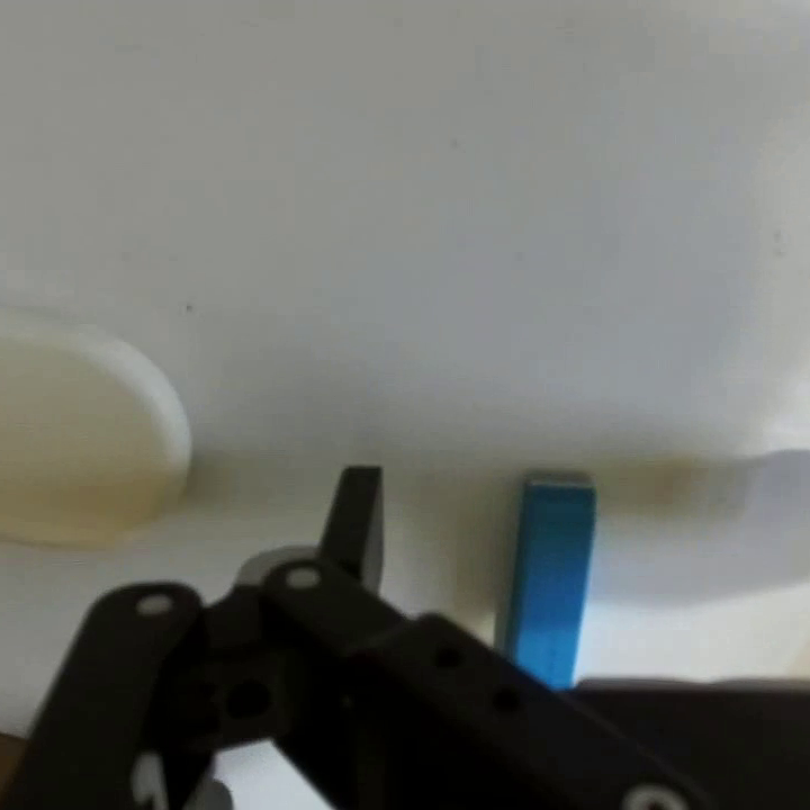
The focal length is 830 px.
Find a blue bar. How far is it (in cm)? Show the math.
Pixel: (550, 573)
Endpoints: (511, 571), (588, 584)
Span in the image = √((588 − 511)² + (584 − 571)²) = 78 px
Real span ≈ 1.6 cm
Distance = focal length × real span / span in the image = 830 × 1.6 / 78 = 17.0 cm
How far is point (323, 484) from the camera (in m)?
0.167
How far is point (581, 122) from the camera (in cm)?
13.9
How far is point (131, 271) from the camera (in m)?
0.149
